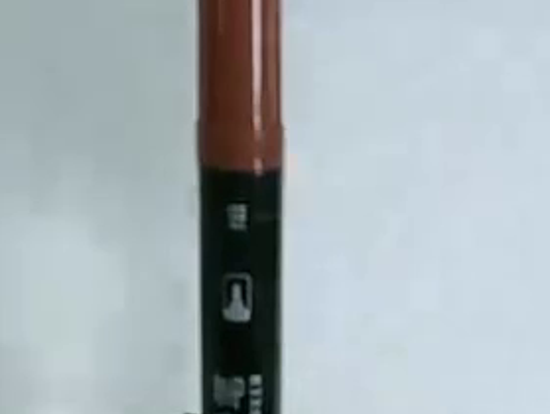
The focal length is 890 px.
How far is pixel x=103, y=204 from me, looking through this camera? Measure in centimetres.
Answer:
18.3cm.
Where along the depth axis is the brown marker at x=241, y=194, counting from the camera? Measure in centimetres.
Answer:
12.3cm.
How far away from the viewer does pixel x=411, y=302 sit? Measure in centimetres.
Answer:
20.1cm.
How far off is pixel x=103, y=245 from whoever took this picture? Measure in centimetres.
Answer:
18.4cm.
